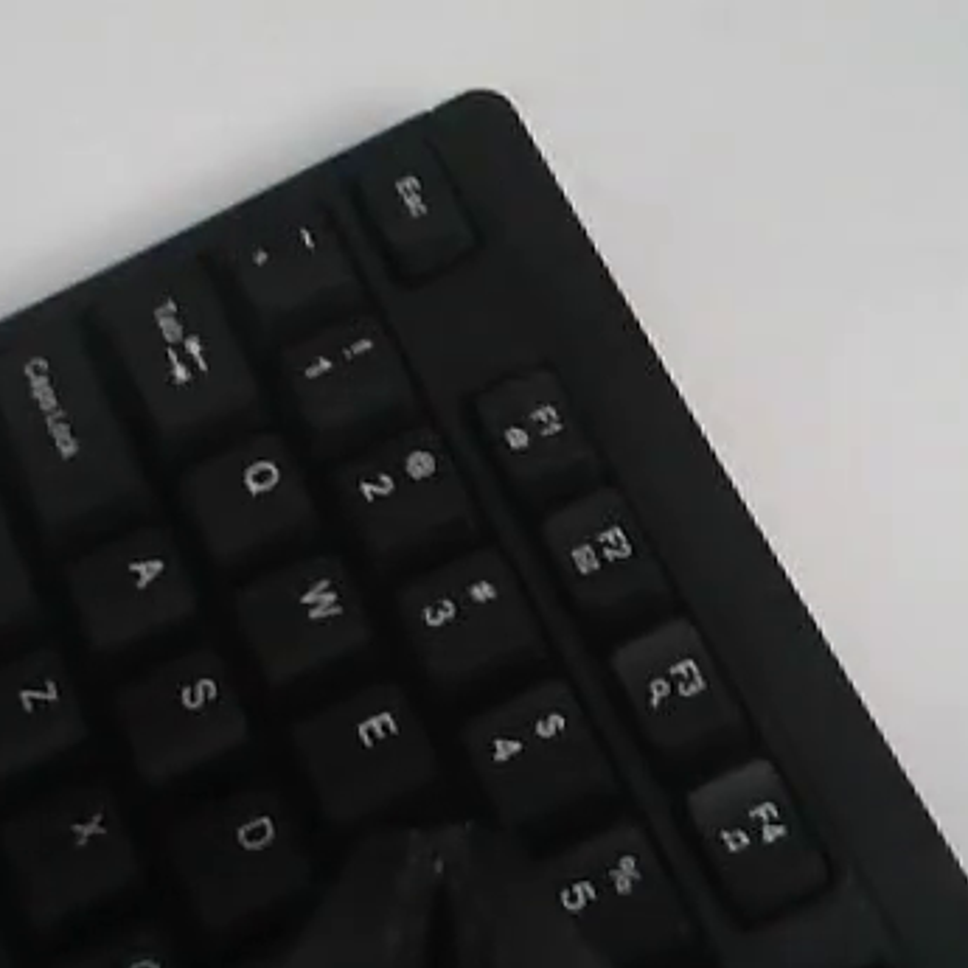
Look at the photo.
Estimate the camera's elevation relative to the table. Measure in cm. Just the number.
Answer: 19
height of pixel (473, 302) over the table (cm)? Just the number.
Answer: 2
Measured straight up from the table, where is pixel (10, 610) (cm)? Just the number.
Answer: 2
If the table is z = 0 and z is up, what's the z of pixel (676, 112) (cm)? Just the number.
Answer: 0
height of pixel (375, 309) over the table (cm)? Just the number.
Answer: 2
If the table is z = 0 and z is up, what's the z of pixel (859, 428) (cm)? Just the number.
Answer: 0
